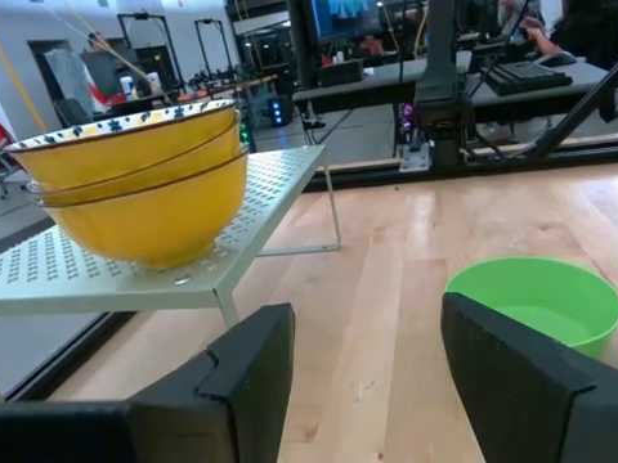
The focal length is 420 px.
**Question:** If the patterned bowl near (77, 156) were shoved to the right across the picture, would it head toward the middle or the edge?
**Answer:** the middle

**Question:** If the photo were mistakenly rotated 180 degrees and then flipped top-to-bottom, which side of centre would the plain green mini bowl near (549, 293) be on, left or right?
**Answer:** left

